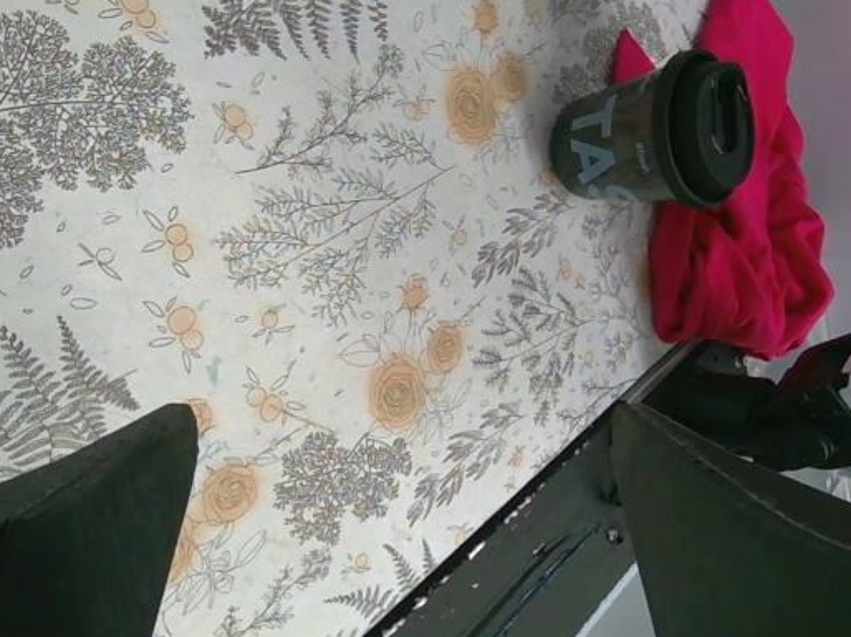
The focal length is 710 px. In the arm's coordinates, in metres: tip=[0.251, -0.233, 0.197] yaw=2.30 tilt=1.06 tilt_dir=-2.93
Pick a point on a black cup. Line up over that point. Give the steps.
Black cup: at (649, 138)
Going straight down, the gripper lands at: (109, 360)
Gap right in the picture ≈ 0.257 m
Gap up in the picture ≈ 0.115 m
Picture right, in the arm's axes = (cos(yaw), sin(yaw)) = (cos(2.30), sin(2.30)) = (-0.666, 0.746)
Picture up, in the arm's axes = (-sin(yaw), cos(yaw)) = (-0.746, -0.666)
Move = gap right * picture right + gap up * picture up = 0.257 * (-0.666, 0.746) + 0.115 * (-0.746, -0.666) = (-0.257, 0.115) m
Goal = tip + move = (0.251, -0.233) + (-0.257, 0.115) = (-0.006, -0.118) m
Distance to move = sqrt((-0.257)^2 + 0.115^2) = 0.282 m
Already lined up (within 0.02 m)? 0.282 >= 0.02, so no
